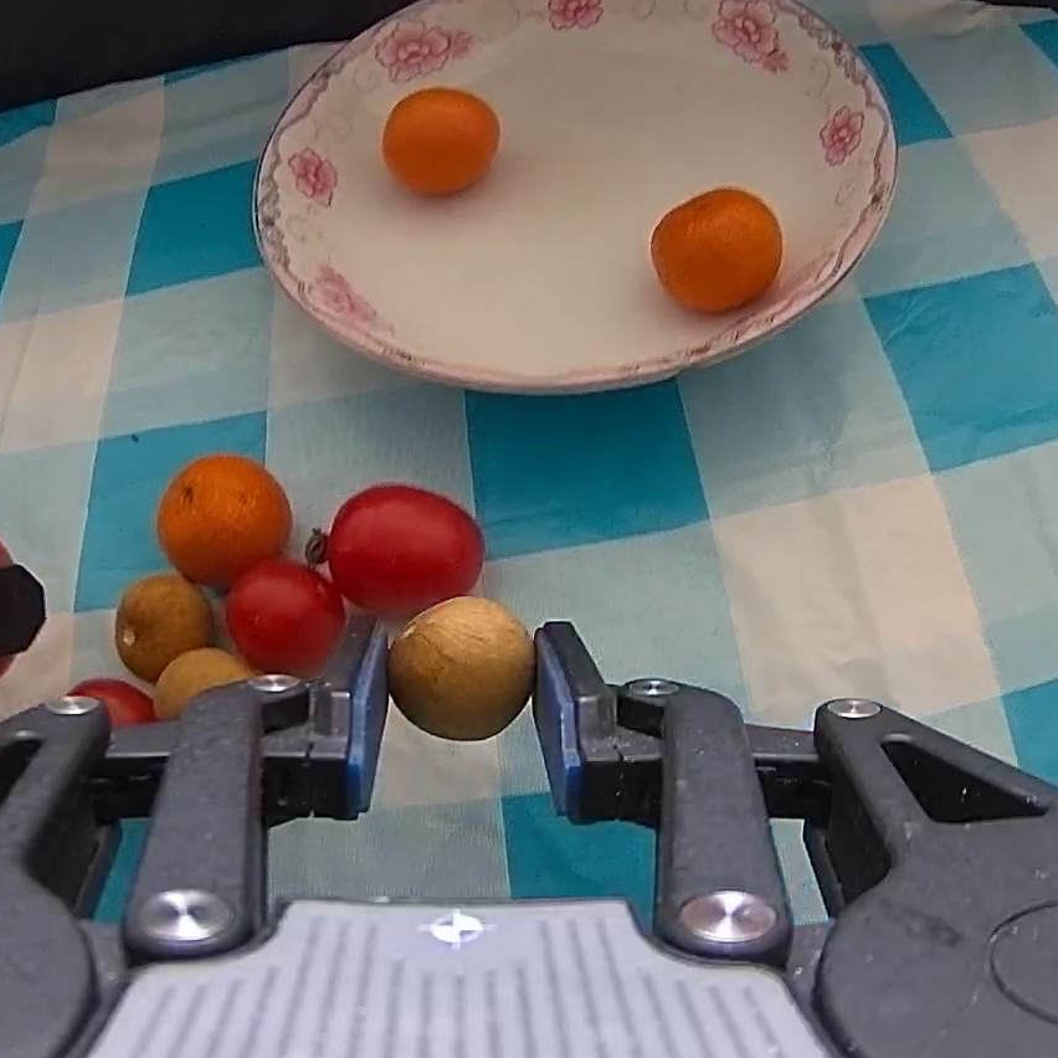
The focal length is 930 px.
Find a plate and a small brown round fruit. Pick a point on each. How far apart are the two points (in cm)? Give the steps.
Plate: at (642, 88), depth: about 28.6 cm
Small brown round fruit: at (462, 660), depth: about 13.1 cm
Difference in the image plane: about 15.7 cm
Depth difference = 28.6 - 13.1 = 15.5 cm
Distance = sqrt(difference in the image plane^2 + depth difference^2) = sqrt(15.7^2 + 15.5^2) = 22.1 cm
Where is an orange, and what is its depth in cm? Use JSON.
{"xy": [718, 250], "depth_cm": 21.4}
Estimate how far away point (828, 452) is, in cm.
21.2
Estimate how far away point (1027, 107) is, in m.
0.253
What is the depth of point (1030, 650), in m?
0.172
